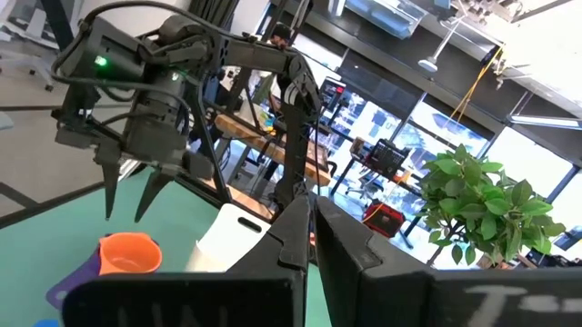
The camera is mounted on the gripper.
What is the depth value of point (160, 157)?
0.363 metres
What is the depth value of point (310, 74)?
0.526 metres
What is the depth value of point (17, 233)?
0.407 metres
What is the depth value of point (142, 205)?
0.393 metres
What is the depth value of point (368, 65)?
4.044 metres
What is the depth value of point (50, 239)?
0.426 metres
